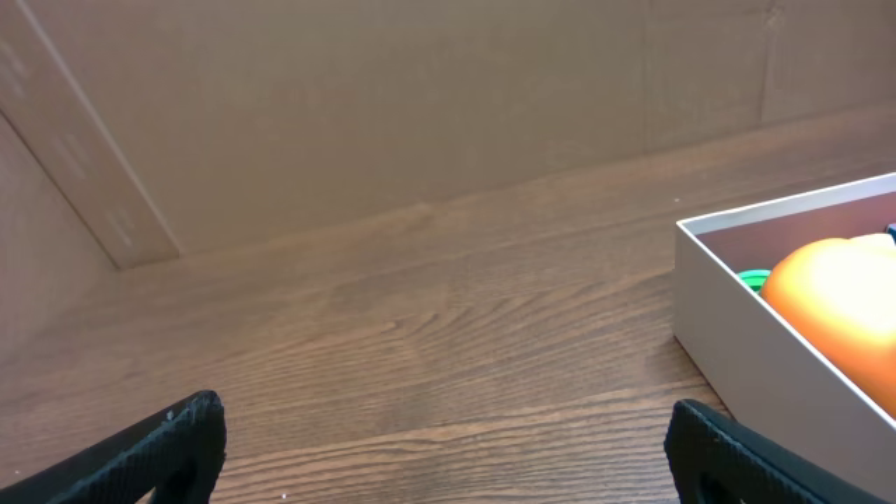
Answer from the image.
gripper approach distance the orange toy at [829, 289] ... 0.11 m
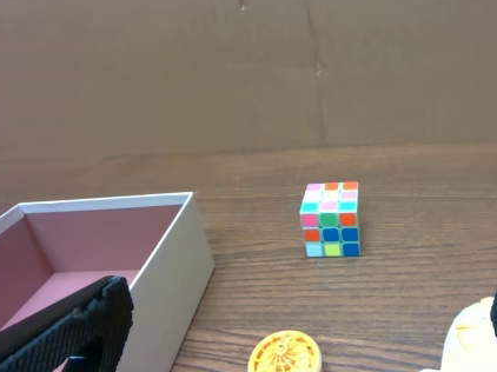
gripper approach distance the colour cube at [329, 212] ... 0.24 m
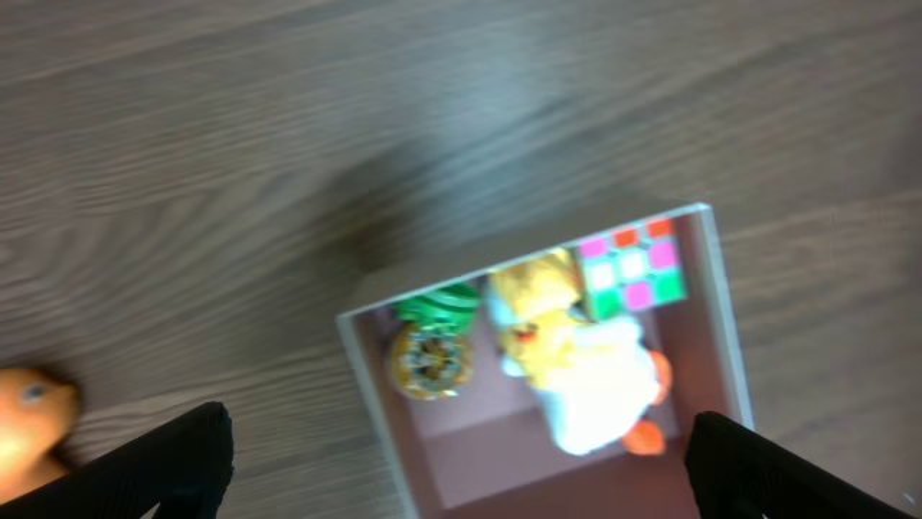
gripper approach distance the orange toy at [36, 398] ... 0.14 m
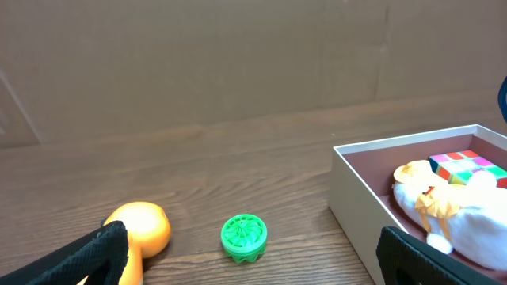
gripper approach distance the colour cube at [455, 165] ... 0.19 m
